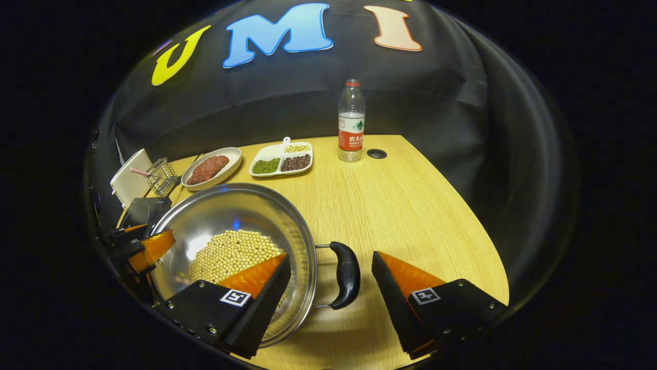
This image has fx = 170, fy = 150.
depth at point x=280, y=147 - 451 mm.
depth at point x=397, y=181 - 334 mm.
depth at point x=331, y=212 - 279 mm.
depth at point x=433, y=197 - 288 mm.
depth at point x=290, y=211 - 179 mm.
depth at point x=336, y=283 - 179 mm.
